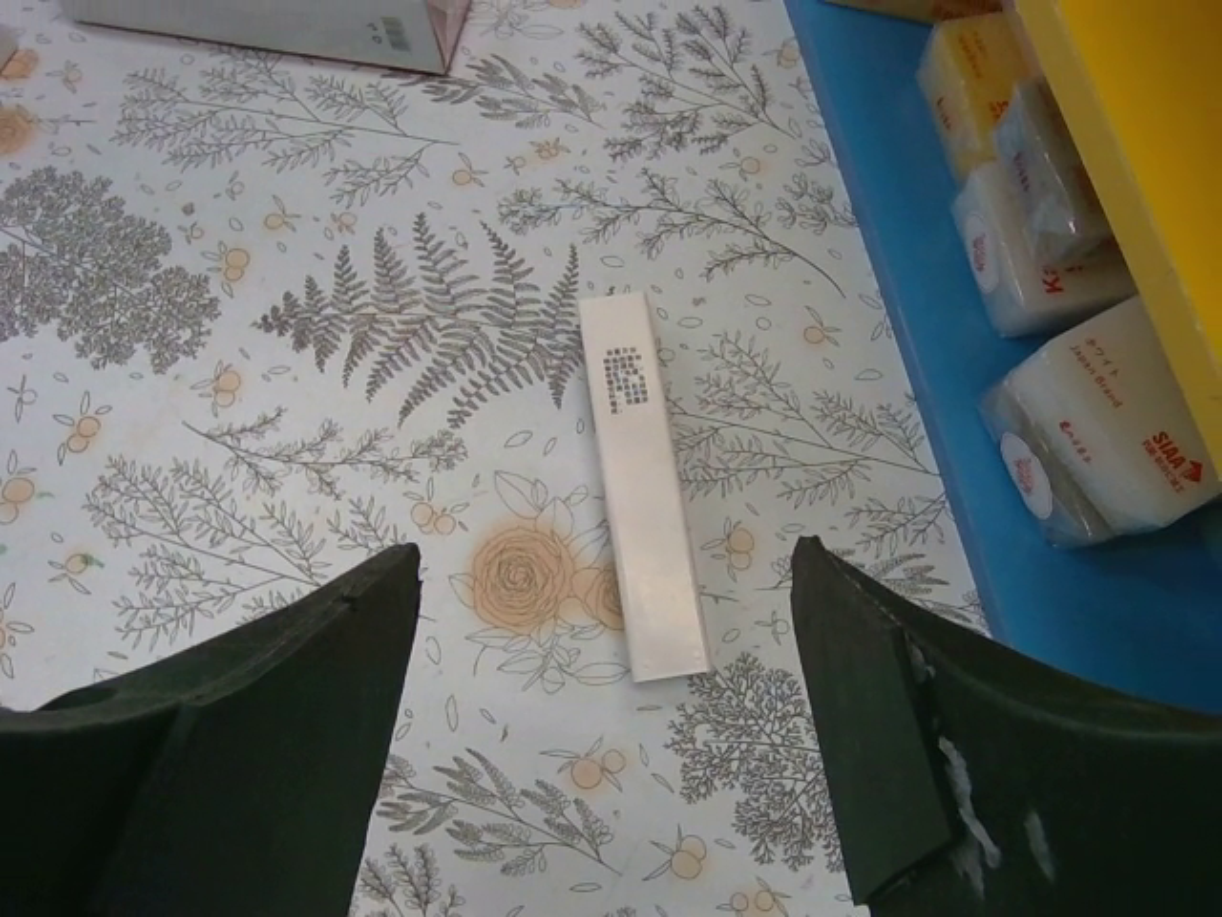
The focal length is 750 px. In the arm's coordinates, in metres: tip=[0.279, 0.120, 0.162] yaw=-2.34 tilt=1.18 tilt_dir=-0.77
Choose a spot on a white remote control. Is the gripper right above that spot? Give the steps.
White remote control: at (659, 597)
Where the gripper would land: (612, 631)
Offset right in the image ≈ 0.016 m
Offset up in the image ≈ 0.010 m
Image right, in the arm's axes = (cos(yaw), sin(yaw)) = (cos(-2.34), sin(-2.34)) = (-0.696, -0.718)
Image up, in the arm's axes = (-sin(yaw), cos(yaw)) = (0.718, -0.696)
Move = offset right × image right + offset up × image up = 0.016 × (-0.696, -0.718) + 0.010 × (0.718, -0.696) = (-0.004, -0.018) m
New position = tip + move = (0.279, 0.120) + (-0.004, -0.018) = (0.275, 0.102) m
Length of the move = √((-0.004)² + (-0.018)²) = 0.018 m
Lined up (within 0.02 m)? 0.018 < 0.02, so yes
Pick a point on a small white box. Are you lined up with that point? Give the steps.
Small white box: at (388, 33)
Where the gripper would land: (612, 631)
Offset right in the image ≈ -0.103 m
Offset up in the image ≈ 0.265 m
Image right, in the arm's axes = (cos(yaw), sin(yaw)) = (cos(-2.34), sin(-2.34)) = (-0.696, -0.718)
Image up, in the arm's axes = (-sin(yaw), cos(yaw)) = (0.718, -0.696)
Move = offset right × image right + offset up × image up = -0.103 × (-0.696, -0.718) + 0.265 × (0.718, -0.696) = (0.262, -0.110) m
New position = tip + move = (0.279, 0.120) + (0.262, -0.110) = (0.541, 0.010) m
Length of the move = √(0.262² + (-0.110)²) = 0.284 m
Lined up (within 0.02 m)? 0.284 ≥ 0.02, so no
